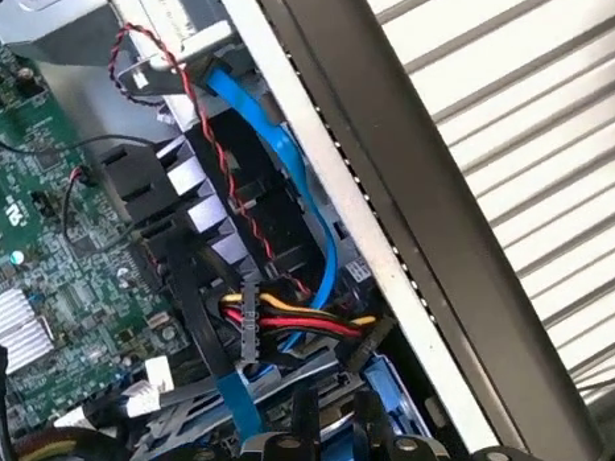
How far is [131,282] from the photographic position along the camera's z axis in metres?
0.318

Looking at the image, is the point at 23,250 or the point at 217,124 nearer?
the point at 217,124

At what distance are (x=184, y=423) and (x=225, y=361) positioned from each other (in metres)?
0.092

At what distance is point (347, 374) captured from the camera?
0.195m

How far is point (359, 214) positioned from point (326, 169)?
0.019m

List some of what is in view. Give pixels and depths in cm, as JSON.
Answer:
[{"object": "disk", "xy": [341, 453], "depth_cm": 21.8}]

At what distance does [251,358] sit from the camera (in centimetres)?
14.9

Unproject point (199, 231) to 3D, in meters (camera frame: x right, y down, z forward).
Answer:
(-0.052, 0.001, 0.251)

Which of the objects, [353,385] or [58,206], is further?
[58,206]

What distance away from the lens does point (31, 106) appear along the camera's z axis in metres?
0.326

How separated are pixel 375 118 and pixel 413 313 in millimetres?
69

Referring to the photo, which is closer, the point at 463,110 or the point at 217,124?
the point at 217,124

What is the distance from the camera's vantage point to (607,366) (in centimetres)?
37.3

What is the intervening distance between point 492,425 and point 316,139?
0.119 metres

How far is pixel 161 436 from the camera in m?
0.227

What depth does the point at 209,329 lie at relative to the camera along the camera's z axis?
160mm

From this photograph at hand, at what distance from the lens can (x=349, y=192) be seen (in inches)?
7.15

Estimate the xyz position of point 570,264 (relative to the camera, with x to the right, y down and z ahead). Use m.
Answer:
(0.191, 0.025, 0.377)
